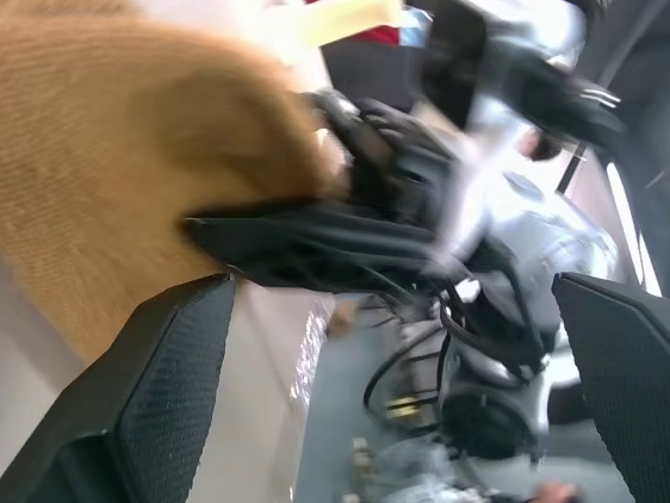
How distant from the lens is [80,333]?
0.102 m

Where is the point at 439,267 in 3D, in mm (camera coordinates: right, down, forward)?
(33, 5, 151)

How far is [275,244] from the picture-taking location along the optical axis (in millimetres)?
122

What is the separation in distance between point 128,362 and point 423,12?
148 mm

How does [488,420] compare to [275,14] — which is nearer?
[488,420]

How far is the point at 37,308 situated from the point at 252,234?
0.048m

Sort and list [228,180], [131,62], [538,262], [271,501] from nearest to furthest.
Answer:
[131,62]
[228,180]
[271,501]
[538,262]

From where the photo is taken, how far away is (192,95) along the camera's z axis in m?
0.094

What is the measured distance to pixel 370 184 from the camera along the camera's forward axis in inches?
6.42

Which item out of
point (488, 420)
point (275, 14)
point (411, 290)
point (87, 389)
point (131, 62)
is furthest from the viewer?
point (275, 14)

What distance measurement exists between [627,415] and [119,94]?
105mm

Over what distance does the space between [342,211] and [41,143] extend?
72 millimetres

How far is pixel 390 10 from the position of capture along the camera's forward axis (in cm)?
42.6

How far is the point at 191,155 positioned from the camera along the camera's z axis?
4.19 inches

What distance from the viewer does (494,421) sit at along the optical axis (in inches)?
11.95

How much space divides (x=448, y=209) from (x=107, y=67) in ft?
0.414

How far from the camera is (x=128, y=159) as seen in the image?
0.098 meters

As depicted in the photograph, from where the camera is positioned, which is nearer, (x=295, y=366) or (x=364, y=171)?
(x=364, y=171)

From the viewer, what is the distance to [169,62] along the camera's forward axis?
0.089m

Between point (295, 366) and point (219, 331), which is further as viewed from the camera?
point (295, 366)

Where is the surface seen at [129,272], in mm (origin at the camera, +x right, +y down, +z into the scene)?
(-47, 5, 109)

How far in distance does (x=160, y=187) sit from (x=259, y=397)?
4.41 inches

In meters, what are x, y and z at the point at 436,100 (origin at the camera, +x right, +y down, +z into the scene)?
(0.036, -0.054, 0.166)
